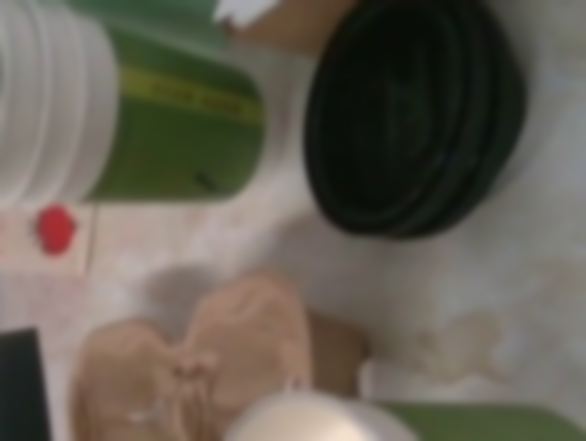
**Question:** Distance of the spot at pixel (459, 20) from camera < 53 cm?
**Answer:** Yes.

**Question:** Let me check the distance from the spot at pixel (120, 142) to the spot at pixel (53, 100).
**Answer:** My estimate is 3.4 cm.

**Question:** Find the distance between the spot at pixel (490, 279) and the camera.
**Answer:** I'd say 27.8 cm.

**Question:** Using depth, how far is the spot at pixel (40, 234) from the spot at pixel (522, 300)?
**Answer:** Estimated: 34.8 cm.

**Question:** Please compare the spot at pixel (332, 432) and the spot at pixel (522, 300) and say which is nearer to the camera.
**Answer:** Going with the spot at pixel (332, 432).

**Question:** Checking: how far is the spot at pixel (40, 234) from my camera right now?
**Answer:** 51.1 cm from the camera.

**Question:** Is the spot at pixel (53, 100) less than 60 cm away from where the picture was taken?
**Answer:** Yes.

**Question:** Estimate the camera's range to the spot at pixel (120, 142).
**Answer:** Roughly 31.2 cm from the viewpoint.

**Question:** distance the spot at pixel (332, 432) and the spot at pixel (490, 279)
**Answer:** About 10.7 cm.

